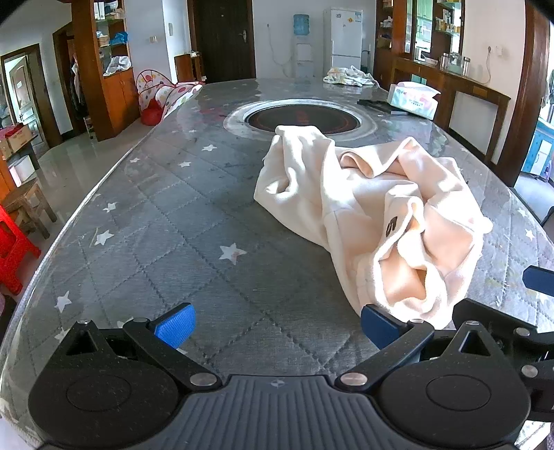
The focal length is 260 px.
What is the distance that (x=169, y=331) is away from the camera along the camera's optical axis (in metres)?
0.104

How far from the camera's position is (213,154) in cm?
37.1

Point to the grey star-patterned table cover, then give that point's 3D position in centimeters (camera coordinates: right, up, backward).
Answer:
[173, 242], at (-10.2, 0.0, -23.4)

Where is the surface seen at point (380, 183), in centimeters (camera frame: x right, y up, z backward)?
(11.1, 6.5, -26.4)

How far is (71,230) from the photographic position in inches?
10.17

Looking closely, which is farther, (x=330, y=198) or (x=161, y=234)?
(x=161, y=234)

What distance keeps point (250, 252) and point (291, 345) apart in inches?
3.57

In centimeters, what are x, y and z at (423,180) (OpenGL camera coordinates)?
(16.5, 7.1, -25.4)

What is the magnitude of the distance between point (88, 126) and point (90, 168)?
126.8cm

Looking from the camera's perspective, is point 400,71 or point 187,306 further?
point 400,71

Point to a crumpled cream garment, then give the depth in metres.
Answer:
[374, 208], 0.229 metres

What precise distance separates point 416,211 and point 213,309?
0.165 metres

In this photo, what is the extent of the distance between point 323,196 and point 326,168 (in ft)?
0.192

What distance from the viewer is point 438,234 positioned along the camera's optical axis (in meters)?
0.190

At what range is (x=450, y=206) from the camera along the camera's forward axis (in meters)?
0.191

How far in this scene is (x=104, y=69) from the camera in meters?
2.128

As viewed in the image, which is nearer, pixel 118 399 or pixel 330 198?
pixel 118 399

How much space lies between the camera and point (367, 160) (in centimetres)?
28.6

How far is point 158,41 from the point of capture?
239.7 centimetres
